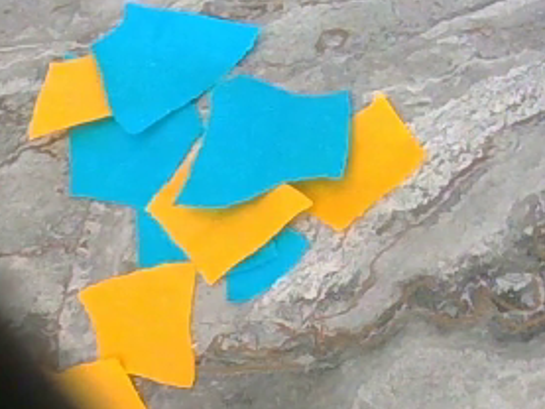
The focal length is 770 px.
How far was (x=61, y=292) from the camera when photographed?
319mm

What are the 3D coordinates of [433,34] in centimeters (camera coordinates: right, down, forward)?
(6.4, -6.7, 32.5)

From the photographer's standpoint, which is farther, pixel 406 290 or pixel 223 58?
pixel 223 58

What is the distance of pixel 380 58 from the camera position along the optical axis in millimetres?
327

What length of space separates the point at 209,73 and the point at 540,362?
185mm

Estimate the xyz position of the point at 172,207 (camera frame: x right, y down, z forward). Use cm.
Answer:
(-4.2, 0.2, 32.1)

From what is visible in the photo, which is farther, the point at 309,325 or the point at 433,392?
the point at 309,325

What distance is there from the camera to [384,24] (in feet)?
1.097

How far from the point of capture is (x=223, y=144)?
12.66 inches

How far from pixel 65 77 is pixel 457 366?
0.227 metres

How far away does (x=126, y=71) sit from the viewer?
0.360m

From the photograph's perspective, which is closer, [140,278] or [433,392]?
[433,392]

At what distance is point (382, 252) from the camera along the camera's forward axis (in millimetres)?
285

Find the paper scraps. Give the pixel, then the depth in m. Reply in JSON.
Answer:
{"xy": [211, 174], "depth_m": 0.313}

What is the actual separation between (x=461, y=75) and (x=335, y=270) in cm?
9.1

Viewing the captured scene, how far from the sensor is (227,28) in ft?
1.171

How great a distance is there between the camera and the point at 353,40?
336 millimetres

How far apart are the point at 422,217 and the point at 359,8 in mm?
104
